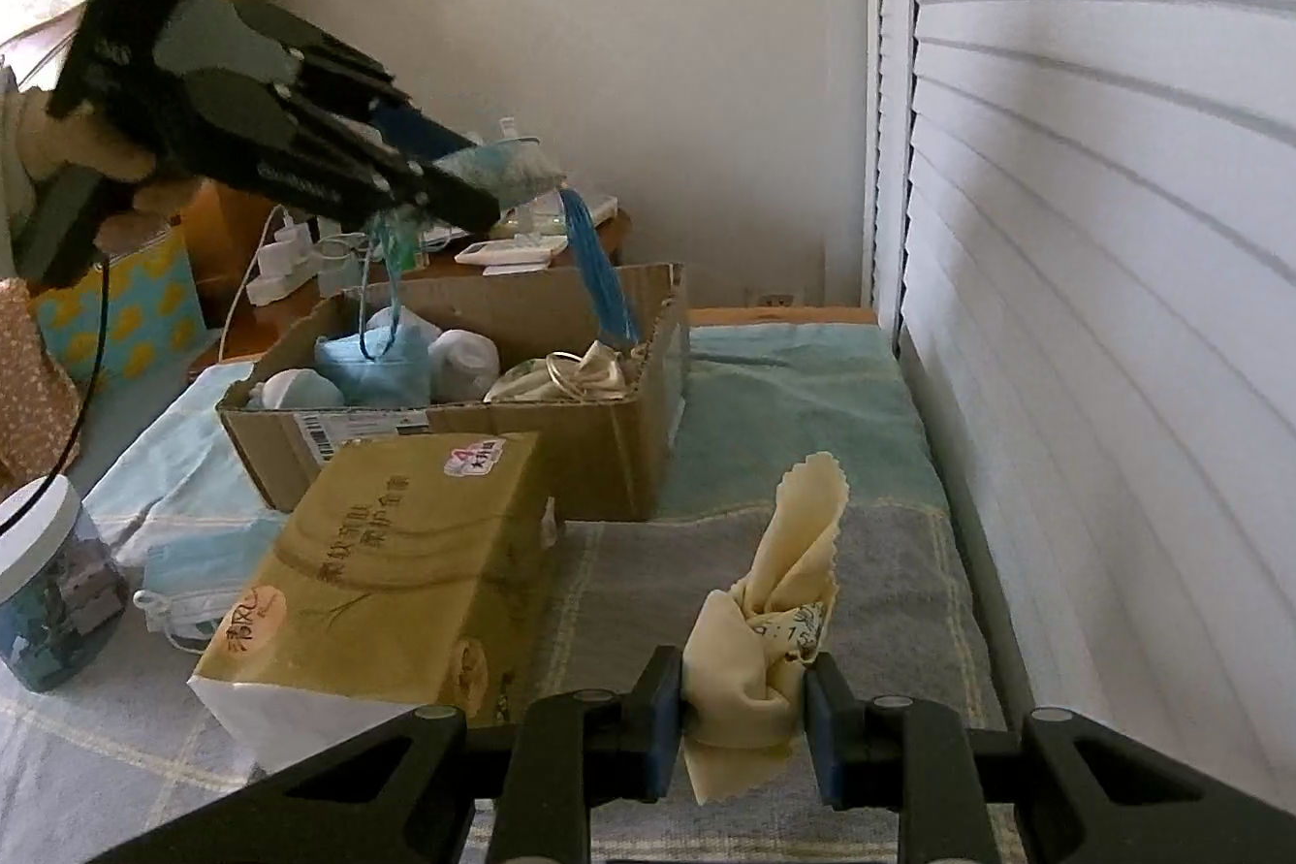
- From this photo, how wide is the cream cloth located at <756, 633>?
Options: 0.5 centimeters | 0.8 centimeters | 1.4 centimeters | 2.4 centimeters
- 2.4 centimeters
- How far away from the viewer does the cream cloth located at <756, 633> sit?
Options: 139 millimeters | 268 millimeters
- 139 millimeters
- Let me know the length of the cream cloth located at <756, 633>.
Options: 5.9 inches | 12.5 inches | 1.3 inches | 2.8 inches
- 2.8 inches
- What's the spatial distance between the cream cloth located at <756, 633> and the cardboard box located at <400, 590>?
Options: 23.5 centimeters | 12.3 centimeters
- 12.3 centimeters
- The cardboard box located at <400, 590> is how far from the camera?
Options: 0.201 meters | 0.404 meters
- 0.201 meters
